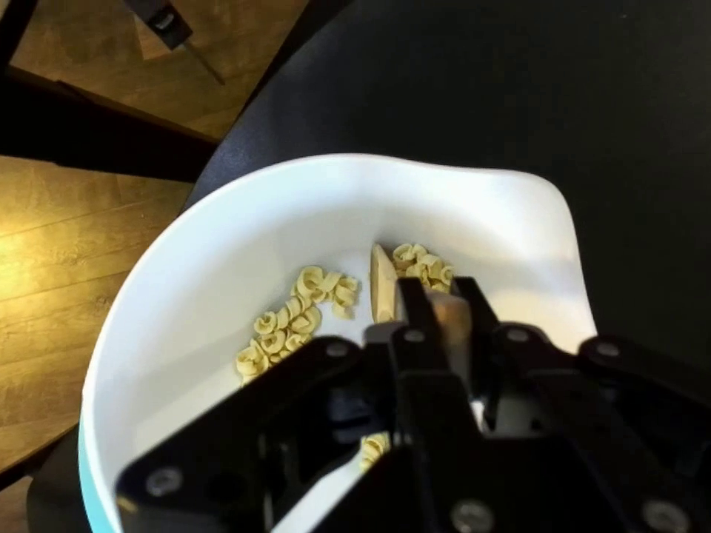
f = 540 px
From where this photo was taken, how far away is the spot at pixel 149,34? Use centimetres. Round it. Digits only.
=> 124
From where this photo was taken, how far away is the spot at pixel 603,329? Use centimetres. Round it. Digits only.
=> 43
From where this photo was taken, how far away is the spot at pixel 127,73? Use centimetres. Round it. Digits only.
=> 126
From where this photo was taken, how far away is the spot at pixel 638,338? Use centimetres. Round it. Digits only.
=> 43
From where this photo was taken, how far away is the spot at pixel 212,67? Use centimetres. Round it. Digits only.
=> 123
